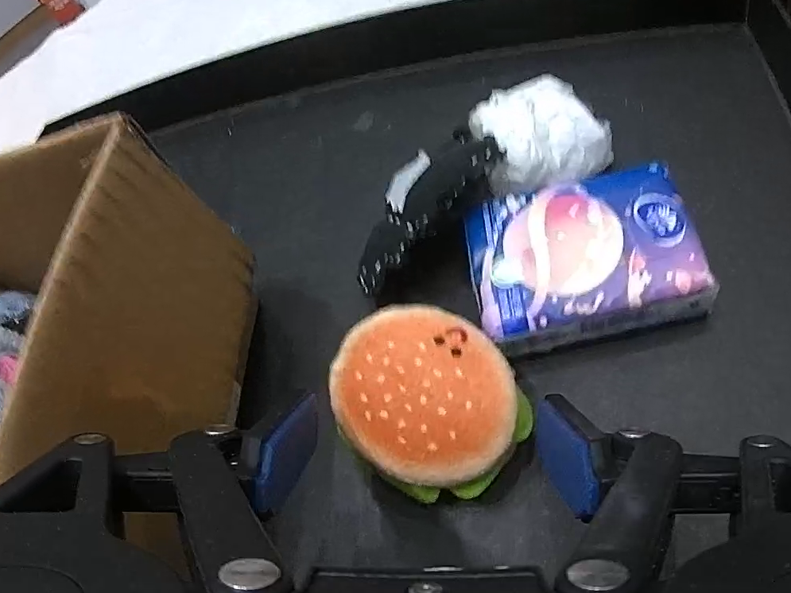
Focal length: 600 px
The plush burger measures 57 millimeters across.
